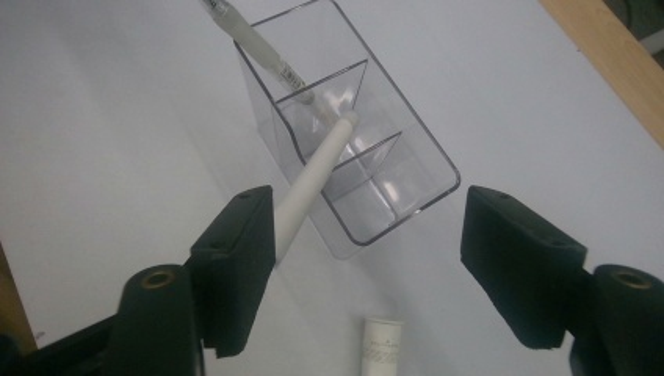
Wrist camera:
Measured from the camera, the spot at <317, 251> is 25.0 cm away.
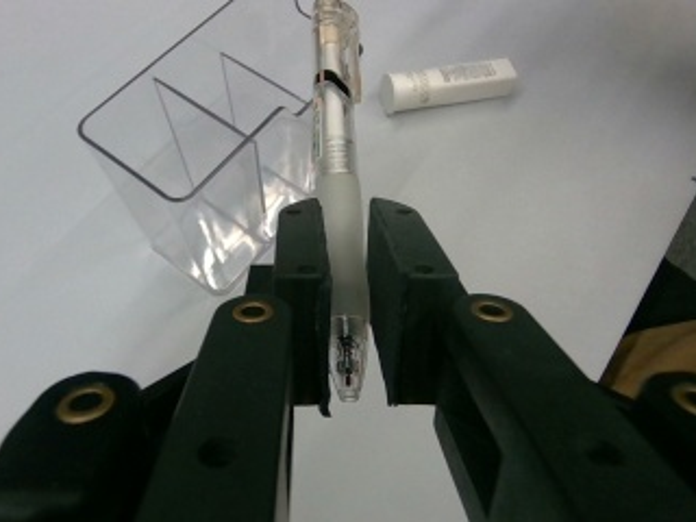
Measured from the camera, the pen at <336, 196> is 10.6 cm away.
